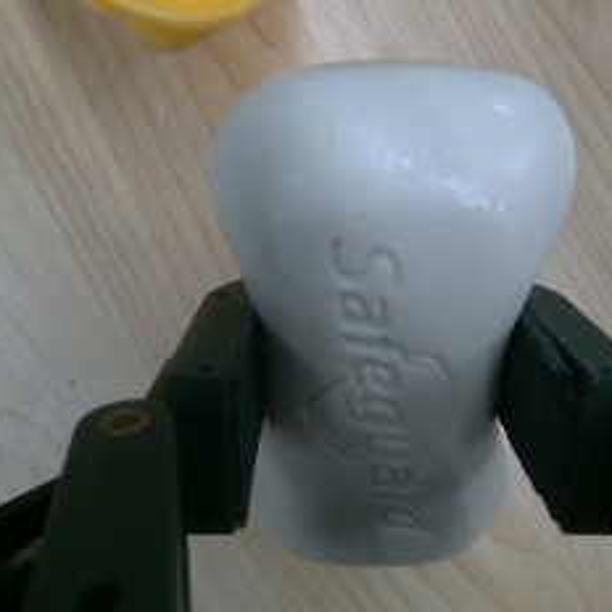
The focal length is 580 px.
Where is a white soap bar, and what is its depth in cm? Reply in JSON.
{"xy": [394, 167], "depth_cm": 7.1}
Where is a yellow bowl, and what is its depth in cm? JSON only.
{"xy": [172, 11], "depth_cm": 13.2}
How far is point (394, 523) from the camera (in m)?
0.09
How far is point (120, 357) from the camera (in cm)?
17.8
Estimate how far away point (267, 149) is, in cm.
7.4
